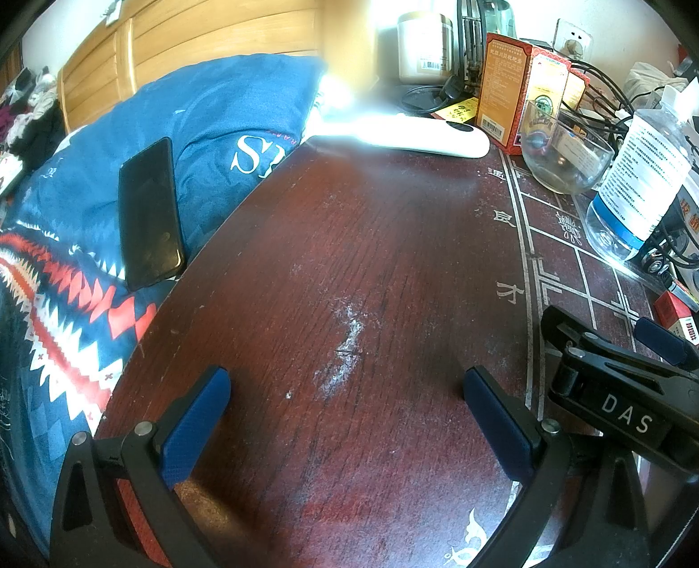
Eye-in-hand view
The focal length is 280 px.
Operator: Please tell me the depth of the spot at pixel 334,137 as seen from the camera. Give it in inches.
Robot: 9.9 in
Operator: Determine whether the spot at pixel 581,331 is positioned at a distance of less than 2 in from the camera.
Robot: No
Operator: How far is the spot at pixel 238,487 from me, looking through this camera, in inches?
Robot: 3.4 in
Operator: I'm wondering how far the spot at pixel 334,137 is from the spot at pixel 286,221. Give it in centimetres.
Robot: 13.5 cm
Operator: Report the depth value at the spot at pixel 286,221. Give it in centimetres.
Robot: 17.5 cm
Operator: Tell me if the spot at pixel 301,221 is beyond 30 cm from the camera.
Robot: No
